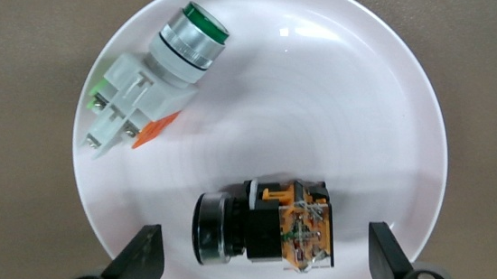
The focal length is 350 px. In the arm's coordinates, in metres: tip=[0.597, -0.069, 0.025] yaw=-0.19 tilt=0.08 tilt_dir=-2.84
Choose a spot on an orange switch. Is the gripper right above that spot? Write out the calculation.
Orange switch: pixel (264, 232)
Going straight down, the gripper lands at: (266, 226)
Error right in the image: about 0.000 m
Error up in the image: about -0.003 m
Image right, in the arm's axes = (cos(yaw), sin(yaw)) = (cos(-0.19), sin(-0.19)) = (0.982, -0.189)
Image up, in the arm's axes = (-sin(yaw), cos(yaw)) = (0.189, 0.982)
Move = error right * image right + error up * image up = 0.000 * (0.982, -0.189) + (-0.003) * (0.189, 0.982) = (-0.001, -0.003) m
Target = tip + move = (0.597, -0.069) + (-0.001, -0.003) = (0.596, -0.072) m
Distance to move = sqrt((-0.001)^2 + (-0.003)^2) = 0.003 m
Lined up (within 0.02 m)? 0.003 < 0.02, so yes
